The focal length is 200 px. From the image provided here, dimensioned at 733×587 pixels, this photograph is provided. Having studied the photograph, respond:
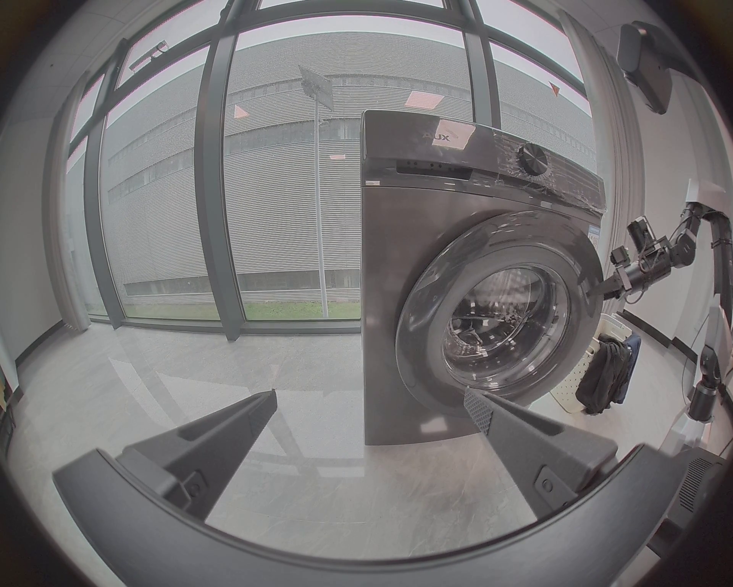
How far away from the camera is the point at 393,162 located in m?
0.251

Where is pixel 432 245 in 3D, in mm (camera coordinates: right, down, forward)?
(107, -77, 305)

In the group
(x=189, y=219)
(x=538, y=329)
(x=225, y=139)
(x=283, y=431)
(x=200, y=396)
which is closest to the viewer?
(x=538, y=329)

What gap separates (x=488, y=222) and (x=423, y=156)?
0.482 feet

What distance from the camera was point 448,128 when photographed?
232 mm

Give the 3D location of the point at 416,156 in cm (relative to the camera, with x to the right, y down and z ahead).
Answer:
(7.1, -19.4, 24.2)

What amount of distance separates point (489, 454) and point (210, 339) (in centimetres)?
153.3

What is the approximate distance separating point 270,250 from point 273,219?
0.173 meters

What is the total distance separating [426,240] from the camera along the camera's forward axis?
0.301 metres

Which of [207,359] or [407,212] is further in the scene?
[207,359]

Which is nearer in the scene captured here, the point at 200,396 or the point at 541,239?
the point at 541,239

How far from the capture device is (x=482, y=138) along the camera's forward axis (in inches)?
9.23

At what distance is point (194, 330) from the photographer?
1117 millimetres

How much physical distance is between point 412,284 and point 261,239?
985 mm

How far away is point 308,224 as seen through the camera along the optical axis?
3.262ft

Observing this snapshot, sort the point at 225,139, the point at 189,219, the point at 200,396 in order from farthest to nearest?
the point at 189,219
the point at 225,139
the point at 200,396

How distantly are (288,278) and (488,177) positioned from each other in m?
1.072

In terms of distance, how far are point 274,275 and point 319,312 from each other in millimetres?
348

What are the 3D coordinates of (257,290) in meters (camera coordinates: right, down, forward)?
(-0.664, -0.019, 1.122)

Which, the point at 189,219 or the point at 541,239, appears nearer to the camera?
the point at 541,239

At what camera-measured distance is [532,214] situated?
0.278m

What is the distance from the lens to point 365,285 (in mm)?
330

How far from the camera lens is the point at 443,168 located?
9.92 inches
